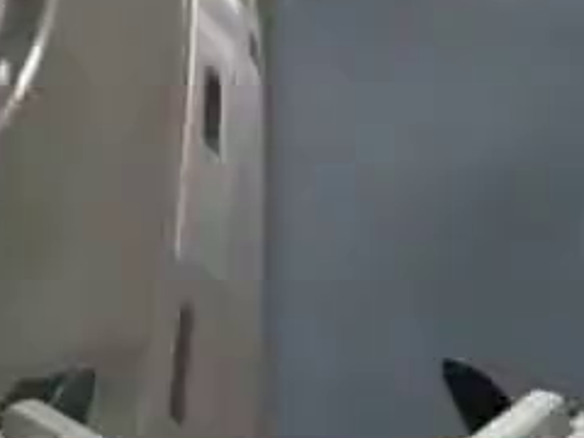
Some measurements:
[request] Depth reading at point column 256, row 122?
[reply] 0.671 metres
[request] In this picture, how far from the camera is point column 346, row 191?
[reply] 0.625 metres
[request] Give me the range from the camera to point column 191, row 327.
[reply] 0.505 metres
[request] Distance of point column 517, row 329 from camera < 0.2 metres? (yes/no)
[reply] no
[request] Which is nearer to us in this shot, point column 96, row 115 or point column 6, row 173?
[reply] point column 6, row 173
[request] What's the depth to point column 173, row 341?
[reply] 0.487 metres
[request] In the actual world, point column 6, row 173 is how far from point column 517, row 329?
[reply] 0.318 metres
